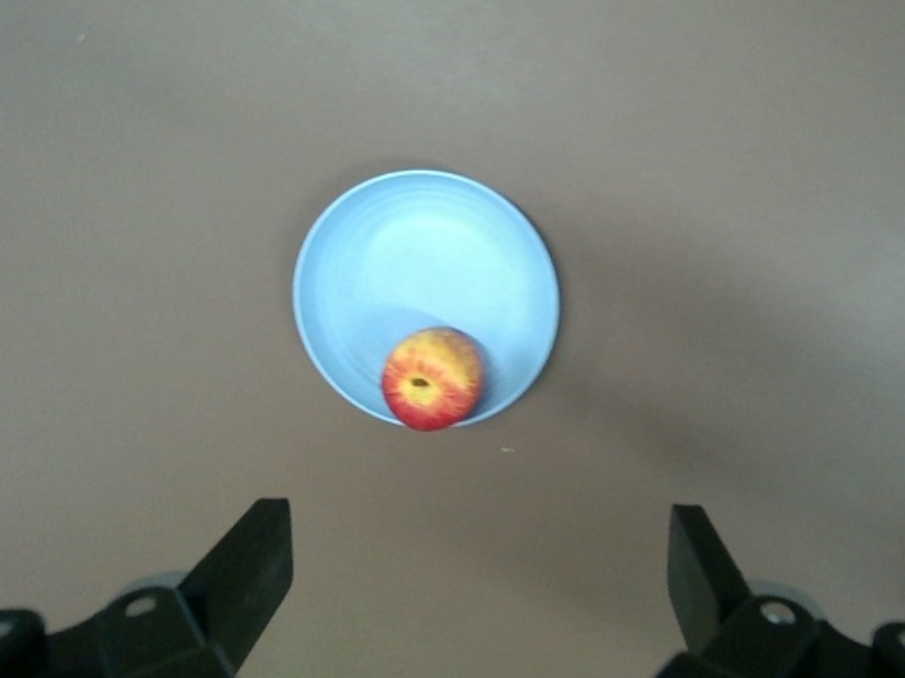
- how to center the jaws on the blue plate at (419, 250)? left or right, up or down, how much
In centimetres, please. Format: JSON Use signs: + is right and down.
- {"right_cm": -6.8, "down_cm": -7.1}
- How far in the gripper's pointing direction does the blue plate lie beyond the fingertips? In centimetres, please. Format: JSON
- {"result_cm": 33.5}
